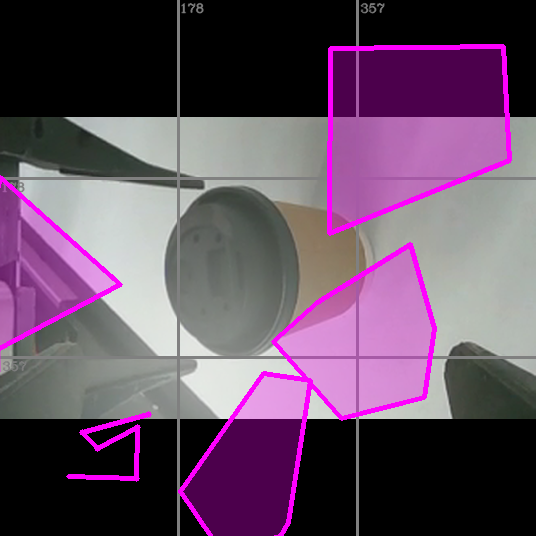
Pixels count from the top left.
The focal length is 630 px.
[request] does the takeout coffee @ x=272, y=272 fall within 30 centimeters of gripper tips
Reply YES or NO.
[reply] YES
